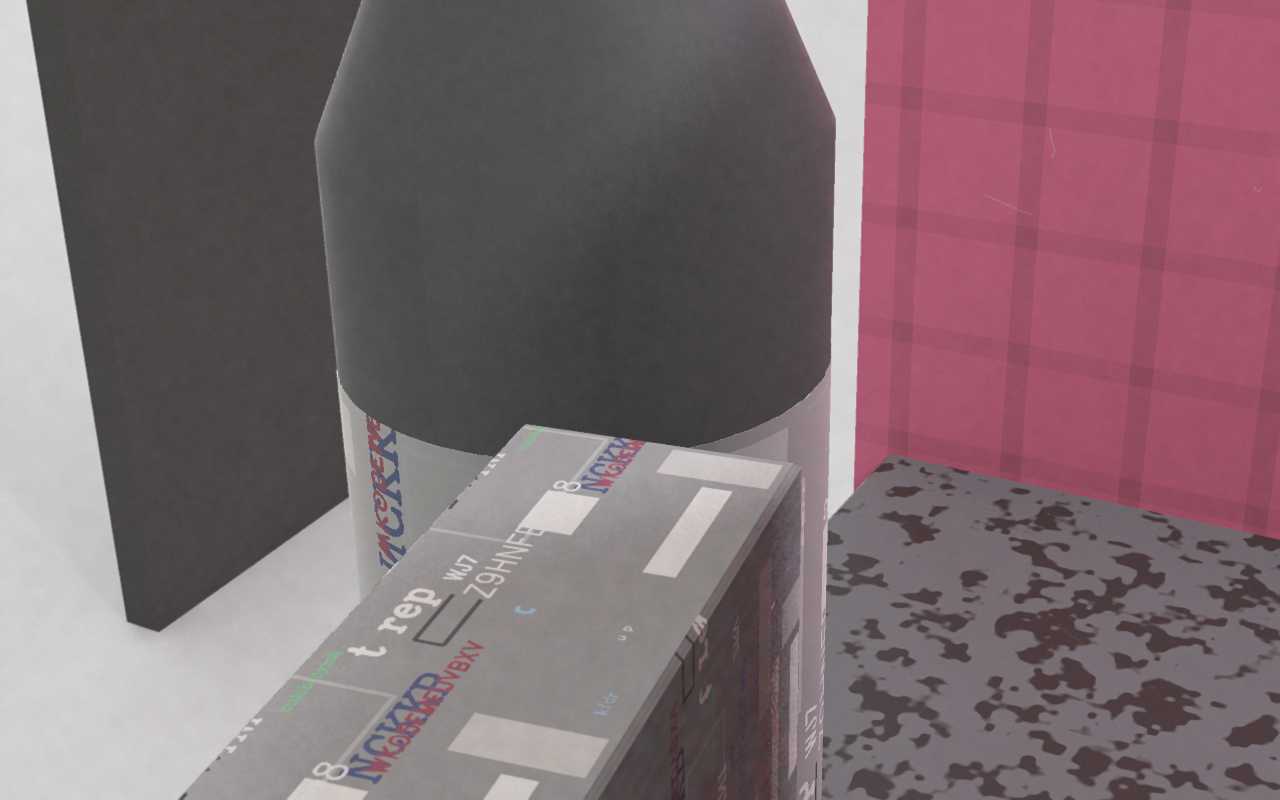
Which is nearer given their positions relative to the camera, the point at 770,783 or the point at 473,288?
the point at 770,783

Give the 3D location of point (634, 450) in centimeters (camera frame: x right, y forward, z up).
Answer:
(-0.1, 22.2, -0.6)

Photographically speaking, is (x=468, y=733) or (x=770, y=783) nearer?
(x=468, y=733)

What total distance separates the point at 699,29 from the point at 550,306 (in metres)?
0.041

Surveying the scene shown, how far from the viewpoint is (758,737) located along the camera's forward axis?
8.51 inches

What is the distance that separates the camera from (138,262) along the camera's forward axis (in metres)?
1.892

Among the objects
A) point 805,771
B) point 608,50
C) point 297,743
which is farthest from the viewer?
point 805,771

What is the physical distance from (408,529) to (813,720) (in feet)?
0.251

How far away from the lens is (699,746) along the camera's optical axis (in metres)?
0.193

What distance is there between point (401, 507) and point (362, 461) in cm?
1.1

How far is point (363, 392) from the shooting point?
277 mm

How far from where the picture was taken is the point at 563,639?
0.610 feet

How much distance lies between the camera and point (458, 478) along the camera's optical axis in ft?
0.882

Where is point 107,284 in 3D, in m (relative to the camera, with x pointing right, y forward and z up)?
(-0.515, 1.860, 0.112)

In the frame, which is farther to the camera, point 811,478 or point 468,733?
point 811,478

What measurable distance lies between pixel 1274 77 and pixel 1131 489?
0.417 ft

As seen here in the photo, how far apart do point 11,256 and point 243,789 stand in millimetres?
3044

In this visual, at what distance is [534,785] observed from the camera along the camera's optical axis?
165 mm

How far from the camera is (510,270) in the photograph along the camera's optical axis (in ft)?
0.826

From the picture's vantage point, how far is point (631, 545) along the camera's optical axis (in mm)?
202

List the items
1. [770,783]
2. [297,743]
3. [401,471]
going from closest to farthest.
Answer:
1. [297,743]
2. [770,783]
3. [401,471]

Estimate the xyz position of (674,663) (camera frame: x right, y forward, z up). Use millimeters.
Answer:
(3, 183, -25)

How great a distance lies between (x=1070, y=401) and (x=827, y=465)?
0.889ft
